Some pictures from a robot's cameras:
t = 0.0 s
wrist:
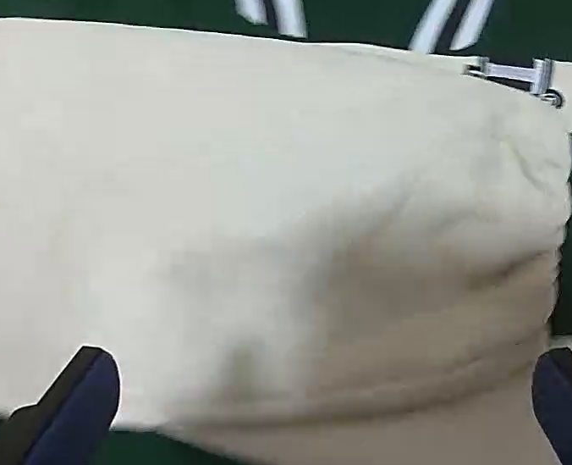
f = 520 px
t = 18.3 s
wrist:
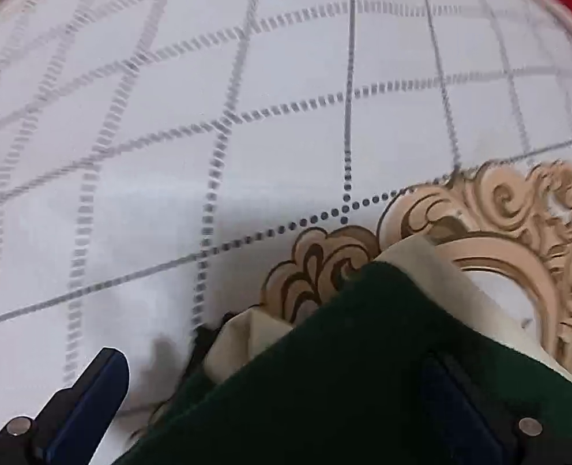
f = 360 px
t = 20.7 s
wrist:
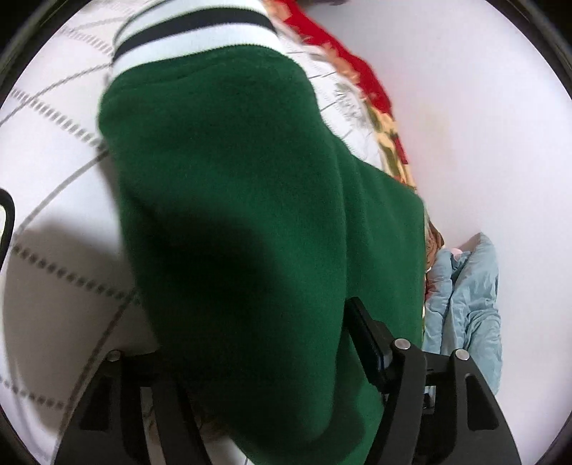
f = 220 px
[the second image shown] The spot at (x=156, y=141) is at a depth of 13.6 cm.
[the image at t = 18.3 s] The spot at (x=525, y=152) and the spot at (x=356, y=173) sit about 9.8 cm from each other.
